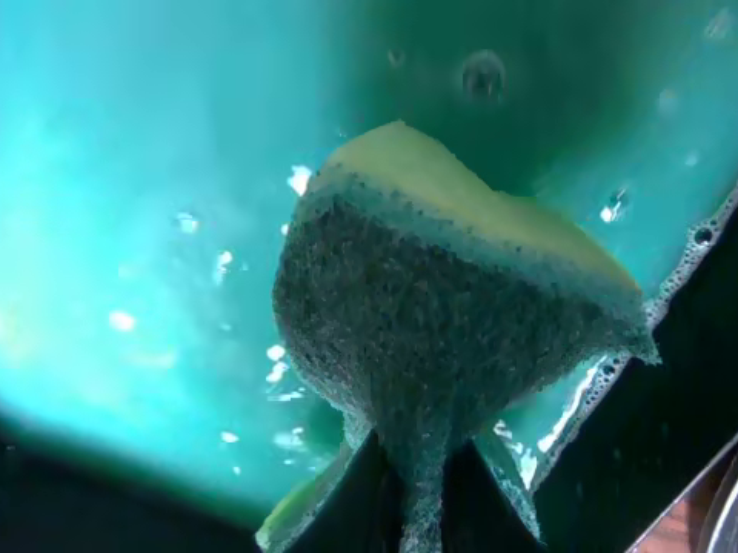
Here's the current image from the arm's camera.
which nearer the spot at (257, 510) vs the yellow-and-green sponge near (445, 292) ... The yellow-and-green sponge near (445, 292)
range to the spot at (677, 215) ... 11 cm
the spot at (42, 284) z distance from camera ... 14 cm
